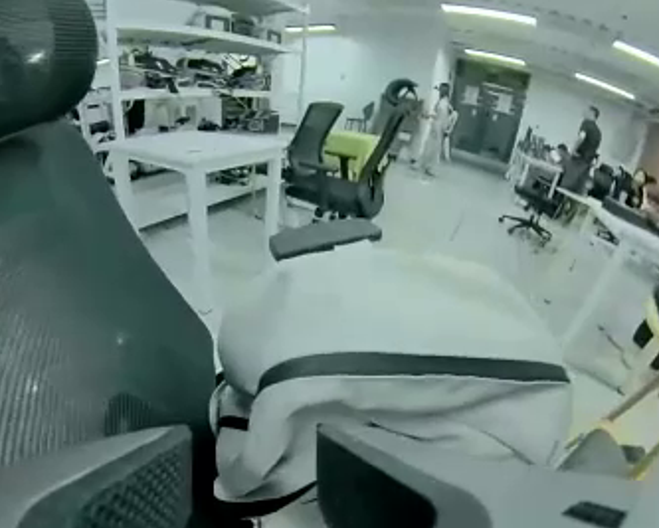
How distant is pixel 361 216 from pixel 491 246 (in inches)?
71.67

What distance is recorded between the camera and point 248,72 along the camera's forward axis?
2.419 metres

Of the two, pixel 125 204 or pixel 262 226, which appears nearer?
pixel 125 204

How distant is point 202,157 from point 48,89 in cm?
95.5

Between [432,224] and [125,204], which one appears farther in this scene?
[432,224]

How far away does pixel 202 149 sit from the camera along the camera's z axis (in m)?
1.168

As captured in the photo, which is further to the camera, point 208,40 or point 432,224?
point 432,224

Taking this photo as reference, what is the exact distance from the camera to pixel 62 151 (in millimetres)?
223

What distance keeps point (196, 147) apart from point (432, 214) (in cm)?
285.7

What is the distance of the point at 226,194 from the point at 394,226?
1.625 m

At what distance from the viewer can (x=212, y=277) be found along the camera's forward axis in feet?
5.463

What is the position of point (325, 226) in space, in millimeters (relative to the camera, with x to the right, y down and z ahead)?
(-7, -82, 655)

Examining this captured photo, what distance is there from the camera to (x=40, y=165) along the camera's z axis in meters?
0.189

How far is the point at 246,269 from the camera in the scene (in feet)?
5.930

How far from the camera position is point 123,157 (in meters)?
1.327

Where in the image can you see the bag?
[404,362]

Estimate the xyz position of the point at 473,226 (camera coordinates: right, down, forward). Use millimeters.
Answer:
(1642, -426, 3383)

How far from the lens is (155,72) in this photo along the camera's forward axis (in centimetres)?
153.8
